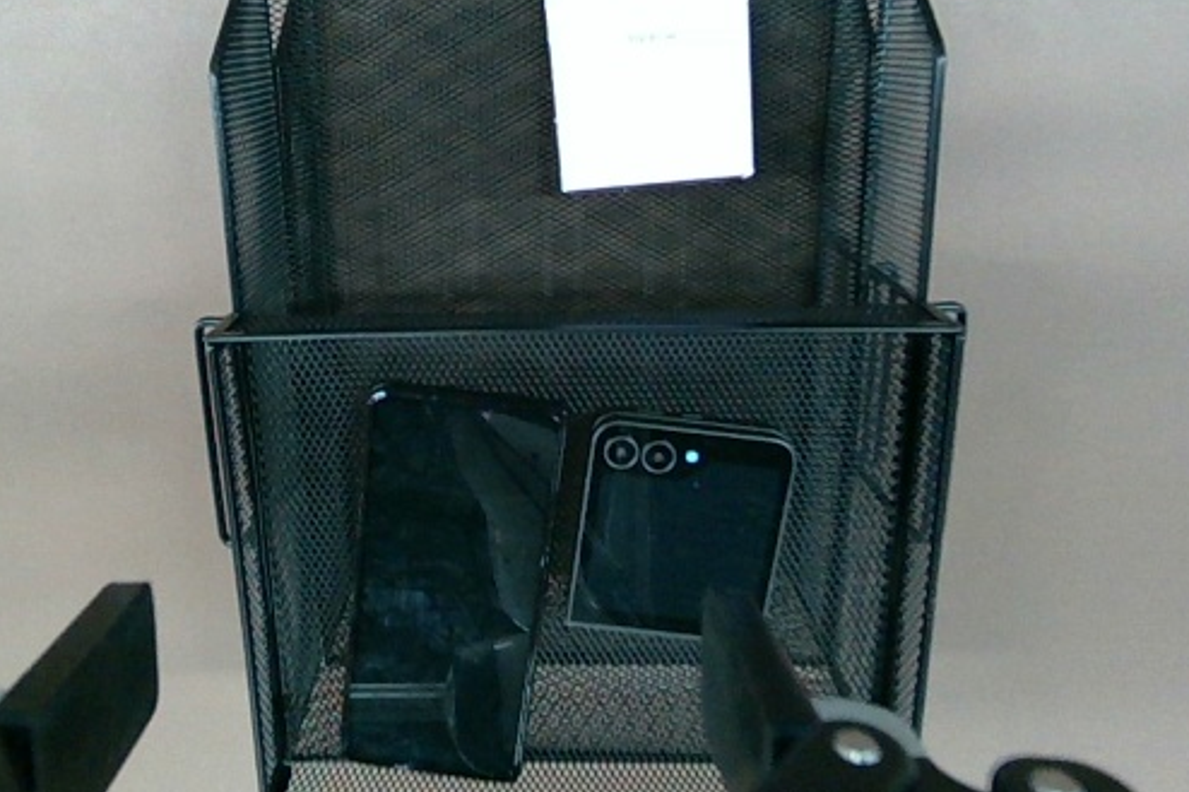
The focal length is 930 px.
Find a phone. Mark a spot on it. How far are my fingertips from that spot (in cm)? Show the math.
Where the fingertips would meet: pixel (437, 612), depth ≈ 16.4 cm
Phone: pixel (463, 463), depth ≈ 33.7 cm
Ahead = object depth − fingertip depth = 33.7 − 16.4 = 17.3 cm
Right of the fingertips ≈ -0.2 cm
Down from the fingertips ≈ 0.9 cm
Total distance = √(ahead² + right² + down²) = √(17.3² + (-0.2)² + 0.9²) = 17.3 cm
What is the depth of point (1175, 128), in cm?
41.6
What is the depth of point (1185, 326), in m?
0.436
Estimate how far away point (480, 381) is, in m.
0.335
